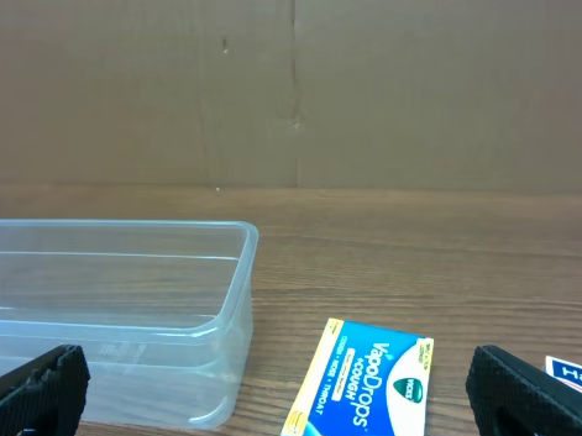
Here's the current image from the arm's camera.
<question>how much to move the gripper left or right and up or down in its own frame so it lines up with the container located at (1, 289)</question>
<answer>Shift 27.6 cm to the left and 16.0 cm down.</answer>
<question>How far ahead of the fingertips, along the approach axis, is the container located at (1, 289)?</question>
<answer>That'd be 26.5 cm.</answer>
